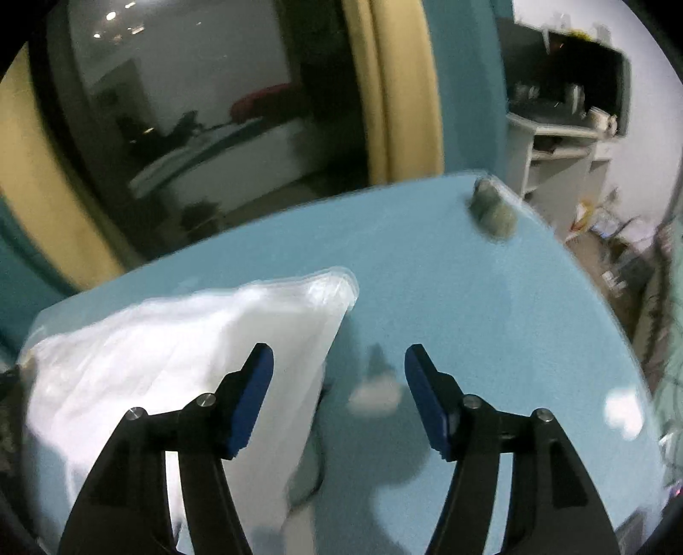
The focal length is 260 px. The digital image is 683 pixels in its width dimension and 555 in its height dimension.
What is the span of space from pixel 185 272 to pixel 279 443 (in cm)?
24.4

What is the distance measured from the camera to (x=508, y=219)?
21.0 centimetres

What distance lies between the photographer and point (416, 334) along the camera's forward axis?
17.6cm

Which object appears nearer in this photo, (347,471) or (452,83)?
(347,471)

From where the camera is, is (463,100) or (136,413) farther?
(463,100)

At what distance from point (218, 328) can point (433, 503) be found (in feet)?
0.671

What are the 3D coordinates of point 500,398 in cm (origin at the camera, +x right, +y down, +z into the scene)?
(10.2, 6.9, 13.0)

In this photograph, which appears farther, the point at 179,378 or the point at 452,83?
the point at 452,83

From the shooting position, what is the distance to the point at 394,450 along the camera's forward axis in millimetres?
129

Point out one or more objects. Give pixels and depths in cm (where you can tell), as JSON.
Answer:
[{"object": "dark monitor", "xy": [598, 77]}, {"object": "dark window", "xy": [205, 128]}, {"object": "yellow curtain", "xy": [401, 86], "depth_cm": 46.1}, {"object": "white desk", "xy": [555, 158]}, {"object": "bare cover", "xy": [470, 299], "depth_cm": 18.2}, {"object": "garment", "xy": [171, 342], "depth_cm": 21.1}]

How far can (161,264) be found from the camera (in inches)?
12.62

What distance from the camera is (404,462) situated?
0.122 metres

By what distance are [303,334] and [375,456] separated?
0.098m

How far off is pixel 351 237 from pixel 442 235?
8.8 cm

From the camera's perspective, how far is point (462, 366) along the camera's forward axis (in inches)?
5.99

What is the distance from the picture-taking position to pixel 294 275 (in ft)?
0.790

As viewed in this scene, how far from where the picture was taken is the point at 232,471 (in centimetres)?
12.6

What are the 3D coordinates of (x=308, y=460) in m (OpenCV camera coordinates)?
(-0.016, 0.105, 0.135)
